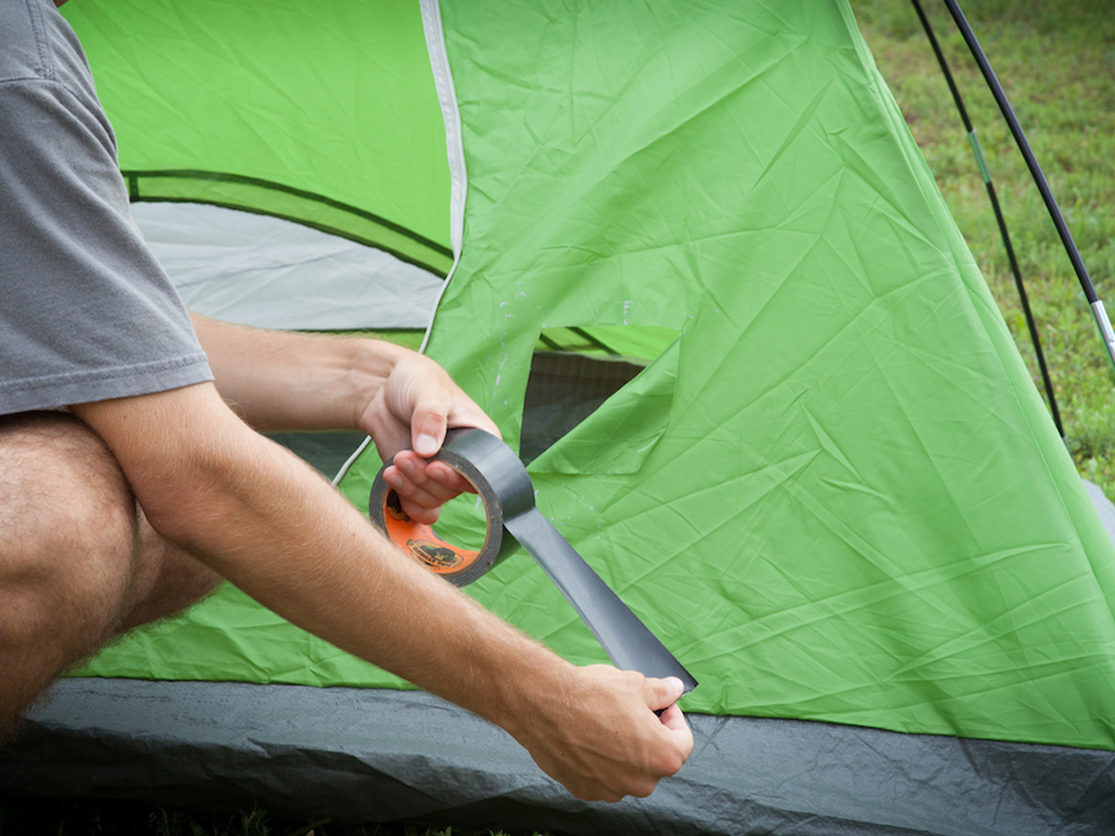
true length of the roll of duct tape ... 0.27 metres
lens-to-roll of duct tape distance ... 1.08 metres
